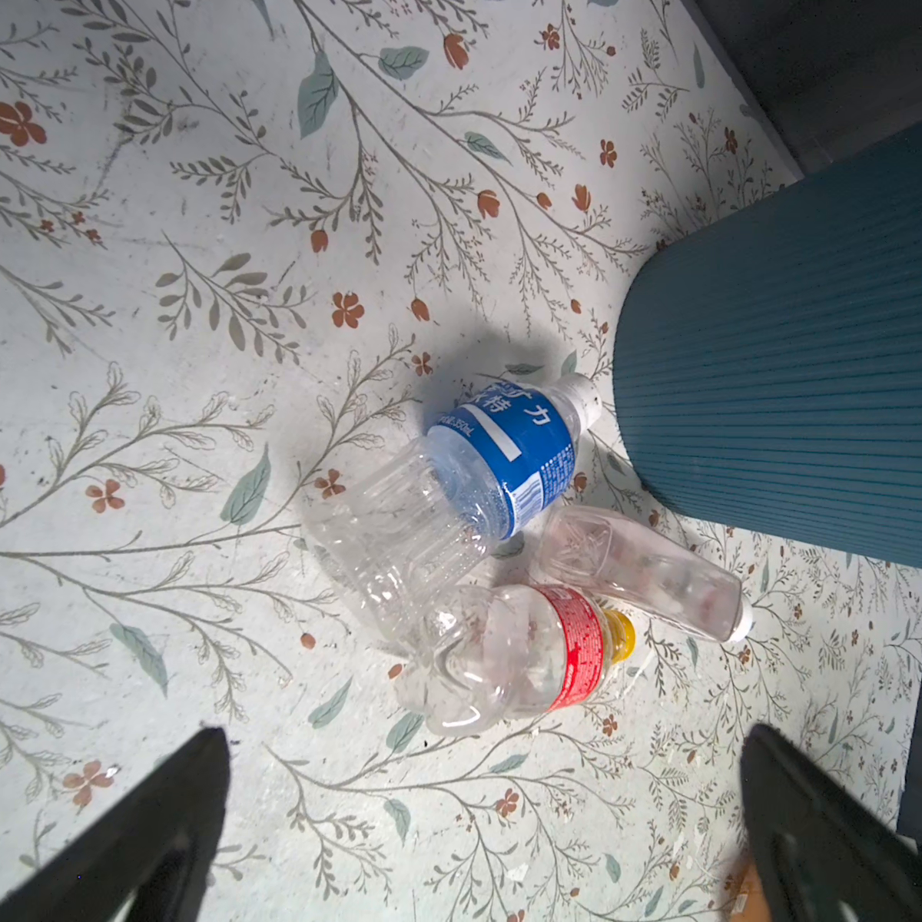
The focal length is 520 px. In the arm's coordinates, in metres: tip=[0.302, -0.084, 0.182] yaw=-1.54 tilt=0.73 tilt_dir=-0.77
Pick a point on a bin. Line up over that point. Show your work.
Bin: at (863, 359)
Where the gripper would land: (274, 588)
Offset right in the picture ≈ 0.205 m
Offset up in the picture ≈ 0.093 m
Picture right, in the arm's axes = (cos(yaw), sin(yaw)) = (cos(-1.54), sin(-1.54)) = (0.031, -1.000)
Picture up, in the arm's axes = (-sin(yaw), cos(yaw)) = (1.000, 0.031)
Move = offset right × picture right + offset up × picture up = 0.205 × (0.031, -1.000) + 0.093 × (1.000, 0.031) = (0.099, -0.202) m
New position = tip + move = (0.302, -0.084) + (0.099, -0.202) = (0.401, -0.286) m
Length of the move = √(0.099² + (-0.202)²) = 0.225 m
Lined up to begin with (within 0.02 m)? 0.225 ≥ 0.02, so no
